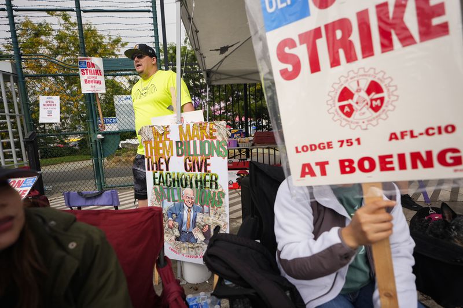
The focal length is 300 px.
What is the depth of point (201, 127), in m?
2.173
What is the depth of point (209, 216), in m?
2.228
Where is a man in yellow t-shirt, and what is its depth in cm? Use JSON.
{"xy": [150, 105], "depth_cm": 250.3}
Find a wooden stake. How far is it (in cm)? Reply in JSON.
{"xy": [100, 114], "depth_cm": 456.6}
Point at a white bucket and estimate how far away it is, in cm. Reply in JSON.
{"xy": [195, 272], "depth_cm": 240.7}
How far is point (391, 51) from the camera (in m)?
1.025
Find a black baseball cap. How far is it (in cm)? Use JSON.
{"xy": [140, 51], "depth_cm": 250.5}
